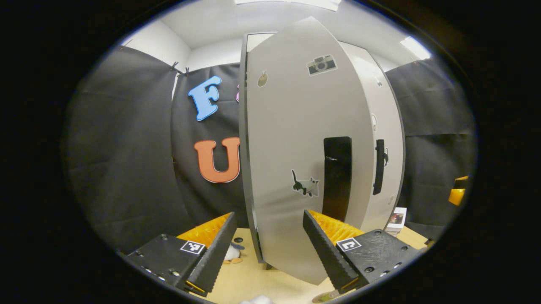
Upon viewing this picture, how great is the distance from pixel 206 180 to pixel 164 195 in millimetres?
320

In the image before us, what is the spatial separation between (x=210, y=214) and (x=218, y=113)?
814 mm

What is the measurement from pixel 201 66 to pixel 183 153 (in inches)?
31.60

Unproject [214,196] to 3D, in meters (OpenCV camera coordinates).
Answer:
(-0.378, 0.333, 0.831)

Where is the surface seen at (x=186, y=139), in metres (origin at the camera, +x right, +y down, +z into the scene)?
(-0.567, -0.107, 0.790)

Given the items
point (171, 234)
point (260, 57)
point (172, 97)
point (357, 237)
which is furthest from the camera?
point (172, 97)

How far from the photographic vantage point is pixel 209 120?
2.653ft

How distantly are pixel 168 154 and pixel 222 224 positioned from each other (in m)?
0.832

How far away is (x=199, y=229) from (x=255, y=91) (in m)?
0.309

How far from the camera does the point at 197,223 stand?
0.815 metres

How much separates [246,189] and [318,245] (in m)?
0.250

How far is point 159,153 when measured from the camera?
23.80 inches

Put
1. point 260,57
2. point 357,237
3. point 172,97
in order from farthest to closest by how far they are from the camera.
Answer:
point 172,97, point 260,57, point 357,237

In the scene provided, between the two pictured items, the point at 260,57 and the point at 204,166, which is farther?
the point at 204,166

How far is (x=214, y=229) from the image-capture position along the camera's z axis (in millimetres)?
95

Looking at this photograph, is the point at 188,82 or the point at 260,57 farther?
the point at 188,82

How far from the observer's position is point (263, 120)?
0.880 ft

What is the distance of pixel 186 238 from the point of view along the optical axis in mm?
70

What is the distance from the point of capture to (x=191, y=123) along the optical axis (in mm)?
794

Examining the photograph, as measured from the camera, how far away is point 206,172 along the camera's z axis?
821mm

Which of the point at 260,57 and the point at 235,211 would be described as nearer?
the point at 260,57

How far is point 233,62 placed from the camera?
31.25 inches

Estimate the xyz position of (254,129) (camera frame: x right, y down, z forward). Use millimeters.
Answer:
(-35, -61, 291)
